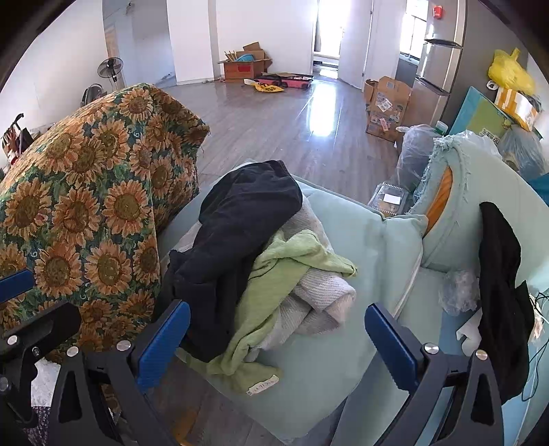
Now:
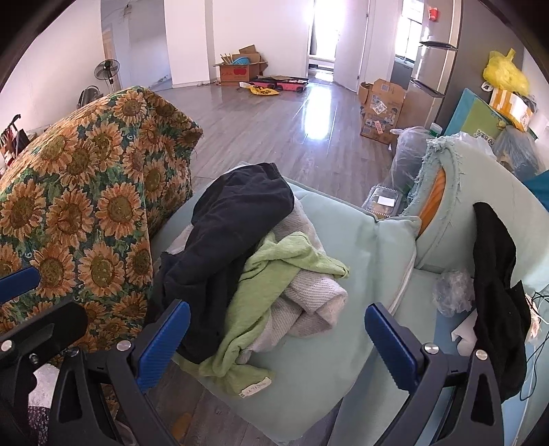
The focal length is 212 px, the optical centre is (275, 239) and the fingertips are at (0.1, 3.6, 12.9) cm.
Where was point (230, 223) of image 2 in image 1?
[239, 221]
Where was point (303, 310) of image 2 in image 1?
[312, 309]
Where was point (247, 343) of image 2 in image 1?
[257, 341]
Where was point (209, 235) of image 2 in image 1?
[218, 233]
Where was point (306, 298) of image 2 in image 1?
[315, 296]
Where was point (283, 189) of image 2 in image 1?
[292, 187]
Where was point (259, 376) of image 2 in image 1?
[267, 374]
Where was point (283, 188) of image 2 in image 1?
[292, 186]
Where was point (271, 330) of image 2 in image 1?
[280, 328]
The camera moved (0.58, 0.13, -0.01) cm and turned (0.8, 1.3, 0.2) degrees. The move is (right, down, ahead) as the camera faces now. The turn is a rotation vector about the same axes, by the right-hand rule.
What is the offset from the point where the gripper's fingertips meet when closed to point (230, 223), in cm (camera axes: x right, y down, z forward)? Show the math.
In image 1: (239, 221)
Lens distortion: small
Corrected for the turn = (239, 221) rotated by (-0.8, -1.3, -0.2) degrees = (234, 224)
Parallax in x = 234 − 230 = 4 px, too small to triangulate
Depth ≈ 25.8 cm
Right of the camera = (x − centre x) × depth ÷ focal length = (230 − 275) × 25.8 ÷ 212 = -5.5 cm
Down from the camera = (y − centre y) × depth ÷ focal length = (223 − 239) × 25.8 ÷ 212 = -1.9 cm
Offset = (right, down, depth) − fingertips = (-5.5, -1.9, 25.8) − (0.1, 3.6, 12.9) = (-5.6, -5.5, 12.9) cm
If I closed now, would that point be between the fingertips? no
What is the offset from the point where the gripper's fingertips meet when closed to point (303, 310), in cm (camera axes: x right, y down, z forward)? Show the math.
In image 1: (312, 309)
Lens distortion: small
Corrected for the turn = (312, 309) rotated by (-0.8, -1.3, -0.2) degrees = (307, 312)
Parallax in x = 307 − 303 = 4 px, too small to triangulate
Depth ≈ 27.5 cm
Right of the camera ≈ 3.9 cm
Down from the camera ≈ 9.7 cm
Offset = (right, down, depth) − fingertips = (3.9, 9.7, 27.5) − (0.1, 3.6, 12.9) = (3.8, 6.1, 14.6) cm
If I closed now, would that point be between the fingertips? no
